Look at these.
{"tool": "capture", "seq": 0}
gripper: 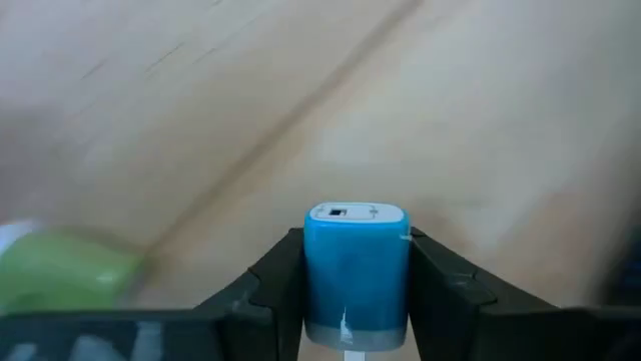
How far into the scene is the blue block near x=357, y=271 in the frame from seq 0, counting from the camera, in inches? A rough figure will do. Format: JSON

{"value_in": 3}

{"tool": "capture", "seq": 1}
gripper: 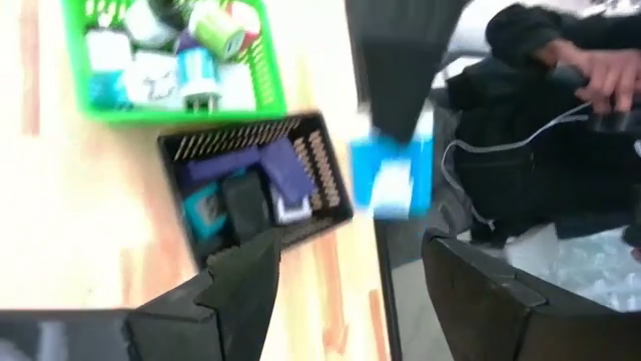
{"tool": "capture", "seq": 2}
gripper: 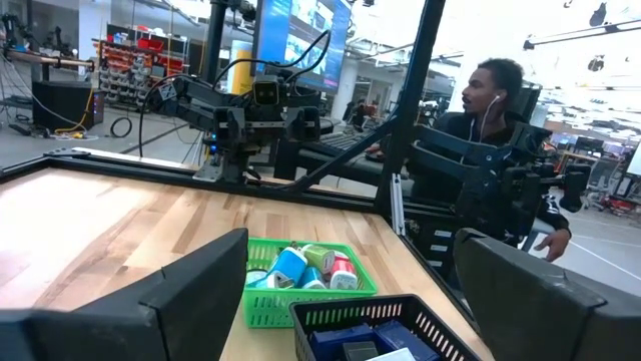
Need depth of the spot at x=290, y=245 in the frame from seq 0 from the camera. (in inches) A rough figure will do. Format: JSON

{"value_in": 4}

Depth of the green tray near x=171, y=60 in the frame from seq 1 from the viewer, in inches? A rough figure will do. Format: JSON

{"value_in": 10}

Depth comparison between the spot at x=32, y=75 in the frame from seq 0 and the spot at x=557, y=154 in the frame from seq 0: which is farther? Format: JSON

{"value": "spot at x=557, y=154 in the frame from seq 0"}

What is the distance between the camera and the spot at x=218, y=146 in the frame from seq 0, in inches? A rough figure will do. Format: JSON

{"value_in": 4}

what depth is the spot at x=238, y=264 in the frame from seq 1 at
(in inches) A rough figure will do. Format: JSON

{"value_in": 3}

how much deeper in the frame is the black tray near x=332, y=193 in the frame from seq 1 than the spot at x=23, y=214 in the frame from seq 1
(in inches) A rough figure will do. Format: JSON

{"value_in": 4}

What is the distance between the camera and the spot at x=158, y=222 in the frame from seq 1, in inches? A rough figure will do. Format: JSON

{"value_in": 10}

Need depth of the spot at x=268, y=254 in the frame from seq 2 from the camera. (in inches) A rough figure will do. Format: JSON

{"value_in": 17}

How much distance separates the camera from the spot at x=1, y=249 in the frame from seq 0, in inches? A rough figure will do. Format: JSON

{"value_in": 4}

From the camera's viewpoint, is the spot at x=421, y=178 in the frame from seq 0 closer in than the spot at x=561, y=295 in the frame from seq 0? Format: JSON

{"value": true}

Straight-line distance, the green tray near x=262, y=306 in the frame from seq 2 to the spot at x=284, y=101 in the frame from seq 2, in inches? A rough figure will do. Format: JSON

{"value_in": 15}

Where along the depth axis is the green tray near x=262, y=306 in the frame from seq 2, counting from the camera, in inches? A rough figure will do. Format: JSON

{"value_in": 13}

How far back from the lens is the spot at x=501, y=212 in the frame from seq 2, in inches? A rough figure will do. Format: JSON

{"value_in": 33}

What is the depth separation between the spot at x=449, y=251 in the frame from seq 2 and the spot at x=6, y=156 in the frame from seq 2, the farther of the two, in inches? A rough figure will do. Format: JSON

{"value_in": 73}

